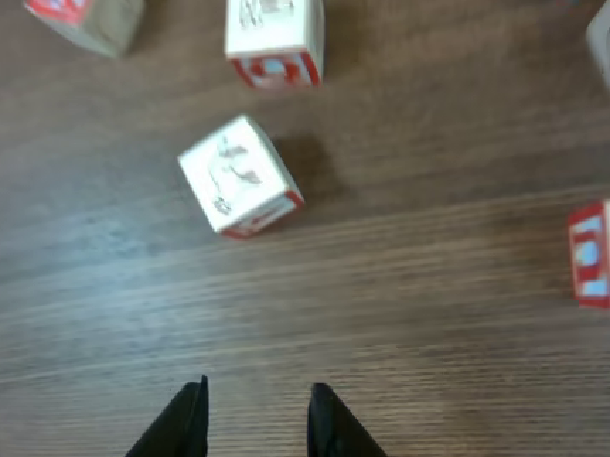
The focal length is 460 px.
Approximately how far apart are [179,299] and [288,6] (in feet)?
0.388

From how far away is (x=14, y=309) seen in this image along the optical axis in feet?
0.661

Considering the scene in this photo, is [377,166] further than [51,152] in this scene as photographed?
No

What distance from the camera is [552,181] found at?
0.164 meters

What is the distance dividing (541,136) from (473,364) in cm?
8.1

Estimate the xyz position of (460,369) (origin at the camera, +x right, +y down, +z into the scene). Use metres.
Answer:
(0.053, 0.049, 0.162)

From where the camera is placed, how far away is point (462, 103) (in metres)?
0.172

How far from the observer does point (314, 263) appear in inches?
6.94

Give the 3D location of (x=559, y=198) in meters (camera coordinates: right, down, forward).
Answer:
(0.085, -0.010, 0.163)

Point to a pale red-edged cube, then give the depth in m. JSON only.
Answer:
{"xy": [239, 174], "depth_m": 0.154}

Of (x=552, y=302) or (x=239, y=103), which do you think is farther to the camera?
(x=239, y=103)

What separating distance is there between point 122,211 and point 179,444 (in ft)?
0.492

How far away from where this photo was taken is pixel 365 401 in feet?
0.548

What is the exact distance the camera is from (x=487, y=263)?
6.48 inches

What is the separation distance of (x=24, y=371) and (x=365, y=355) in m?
0.154

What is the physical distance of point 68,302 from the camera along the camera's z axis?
196mm

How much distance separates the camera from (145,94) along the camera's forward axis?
200 millimetres
